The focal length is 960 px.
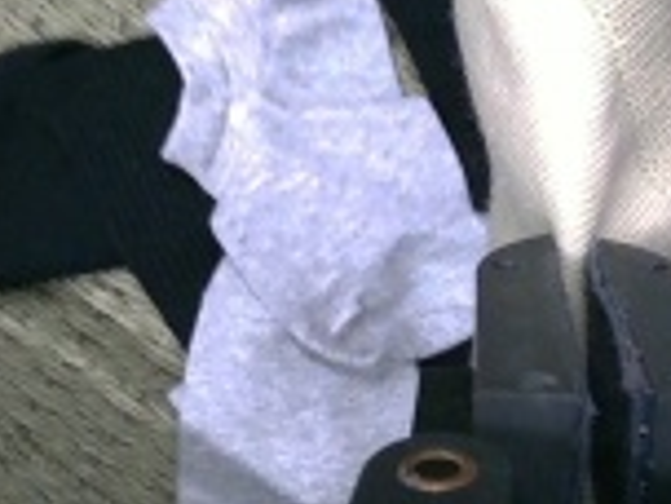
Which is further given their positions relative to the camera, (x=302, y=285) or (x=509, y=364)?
(x=302, y=285)

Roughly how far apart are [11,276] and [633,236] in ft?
0.73

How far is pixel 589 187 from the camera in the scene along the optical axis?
0.12 metres

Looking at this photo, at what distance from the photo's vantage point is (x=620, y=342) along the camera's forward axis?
8.6 centimetres

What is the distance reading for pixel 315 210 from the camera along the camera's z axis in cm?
28.1

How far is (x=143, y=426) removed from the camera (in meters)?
0.31

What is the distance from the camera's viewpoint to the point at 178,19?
29.6 cm

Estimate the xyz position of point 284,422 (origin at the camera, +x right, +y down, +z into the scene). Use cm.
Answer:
(-1.3, 4.9, 27.9)

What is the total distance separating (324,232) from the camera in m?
0.28

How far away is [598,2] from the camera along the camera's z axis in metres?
0.11

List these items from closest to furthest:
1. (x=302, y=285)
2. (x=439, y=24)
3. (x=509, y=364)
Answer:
(x=509, y=364) < (x=302, y=285) < (x=439, y=24)

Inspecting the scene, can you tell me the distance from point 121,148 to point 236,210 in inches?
1.81

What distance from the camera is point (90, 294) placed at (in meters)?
0.32

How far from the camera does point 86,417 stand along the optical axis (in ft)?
1.03

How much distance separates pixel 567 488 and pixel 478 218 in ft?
0.69

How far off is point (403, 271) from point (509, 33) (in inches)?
6.73

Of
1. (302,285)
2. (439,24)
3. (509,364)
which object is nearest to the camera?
(509,364)

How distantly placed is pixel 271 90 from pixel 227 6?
0.090ft

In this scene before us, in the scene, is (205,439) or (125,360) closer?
(205,439)

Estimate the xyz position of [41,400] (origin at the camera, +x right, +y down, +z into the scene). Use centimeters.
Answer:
(-9.0, 4.7, 31.7)

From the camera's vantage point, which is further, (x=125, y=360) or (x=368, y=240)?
(x=125, y=360)

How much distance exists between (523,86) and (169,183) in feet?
0.64

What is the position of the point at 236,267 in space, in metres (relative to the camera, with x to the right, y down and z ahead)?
(-0.028, 0.005, 0.289)
